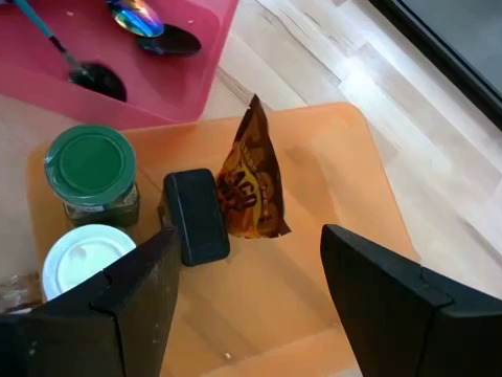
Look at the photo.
Q: Nudge the dark block at pixel 197,216 a little leftward in the picture: are the white lid at pixel 84,267 and the dark block at pixel 197,216 then closer together or further apart?
A: Closer together.
Q: Which way should the orange tray at pixel 354,208 be pushed to move it toward the middle of the photo, right or left?
A: Left.
Q: If a tool must reach the brown snack packet at pixel 249,183 from the side not facing the white lid at pixel 84,267, is that left or right, from the camera's view?
A: Right.
